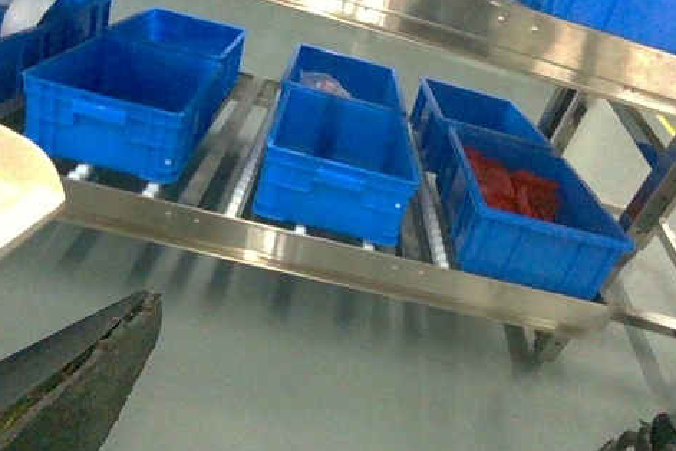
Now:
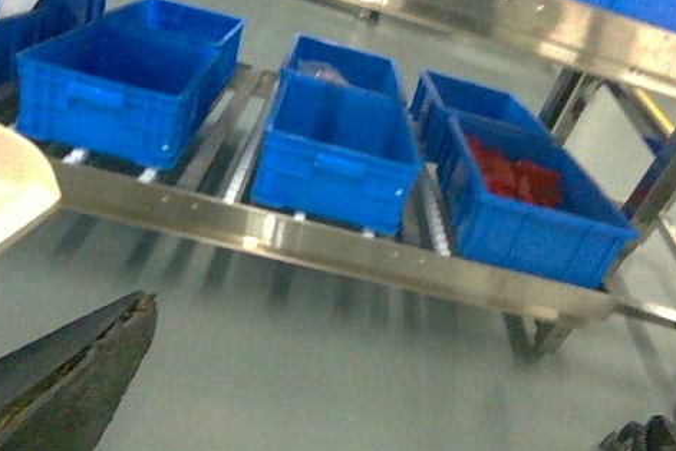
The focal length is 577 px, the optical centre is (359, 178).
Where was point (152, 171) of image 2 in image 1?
[155, 185]
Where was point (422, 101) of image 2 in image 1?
[422, 110]
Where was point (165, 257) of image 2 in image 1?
[168, 270]
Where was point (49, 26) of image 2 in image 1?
[53, 41]
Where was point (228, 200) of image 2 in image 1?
[230, 214]
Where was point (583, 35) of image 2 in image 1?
[577, 55]
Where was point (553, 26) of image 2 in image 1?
[547, 46]
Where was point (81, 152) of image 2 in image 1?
[85, 168]
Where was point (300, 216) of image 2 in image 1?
[301, 229]
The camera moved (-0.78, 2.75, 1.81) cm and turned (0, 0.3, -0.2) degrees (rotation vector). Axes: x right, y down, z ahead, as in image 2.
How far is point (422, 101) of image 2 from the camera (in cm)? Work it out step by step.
In image 1: (422, 110)
Lens distortion: small
Without the rotation = (422, 110) rotated by (0, -0.3, 0.2) degrees = (419, 110)
Parallax in y = 110 - 101 = 9 px, too small to triangulate
Estimated depth ≈ 186.8 cm
